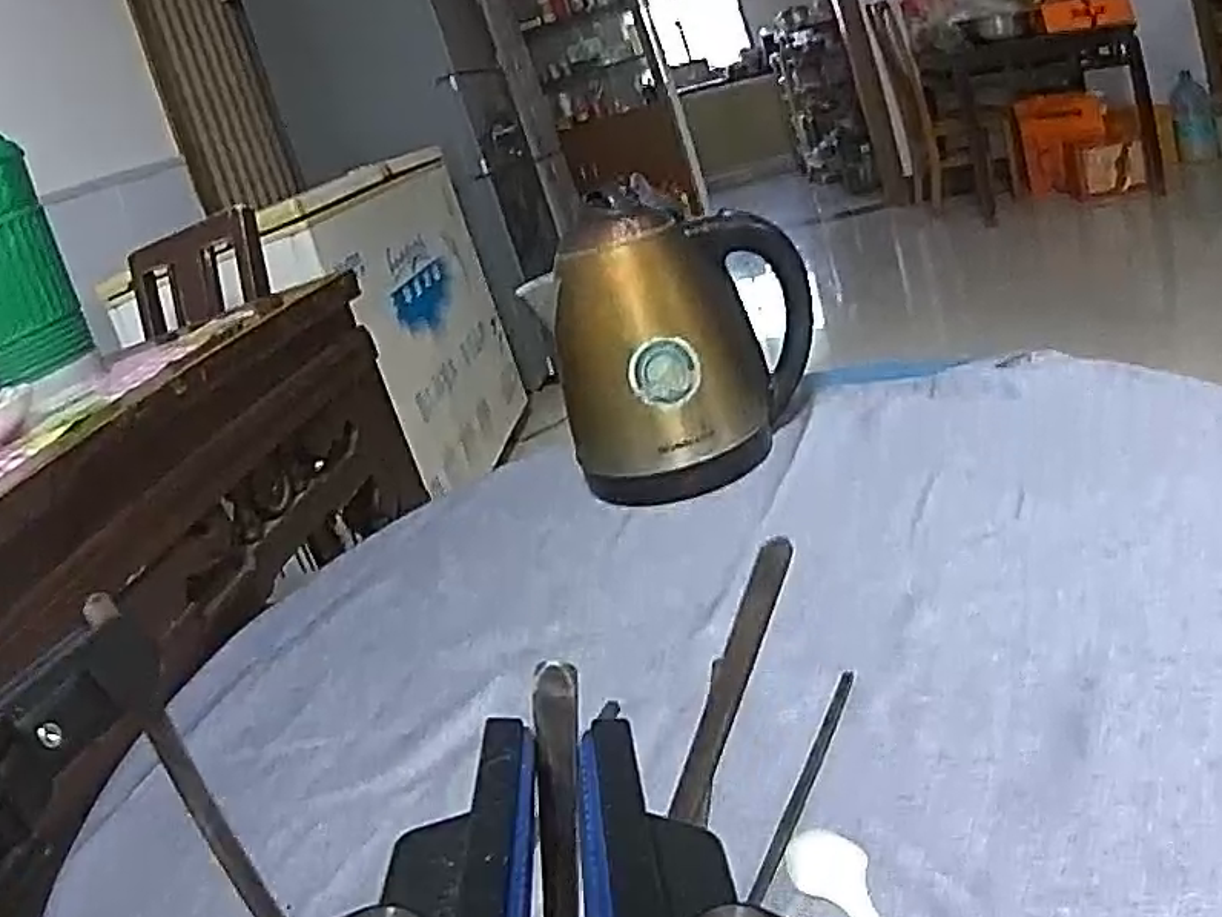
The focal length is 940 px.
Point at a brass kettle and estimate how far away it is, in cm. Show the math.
Location: (677, 404)
Endpoints: (683, 220), (683, 496)
Apparent size = 496 − 220 = 276 px
True size ≈ 20.5 cm
Depth = focal length × true size / apparent size = 940 × 20.5 / 276 = 69.8 cm
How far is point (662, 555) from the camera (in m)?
0.63
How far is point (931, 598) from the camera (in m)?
0.49
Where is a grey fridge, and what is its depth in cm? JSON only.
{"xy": [378, 36], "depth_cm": 270.9}
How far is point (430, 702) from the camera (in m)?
0.56
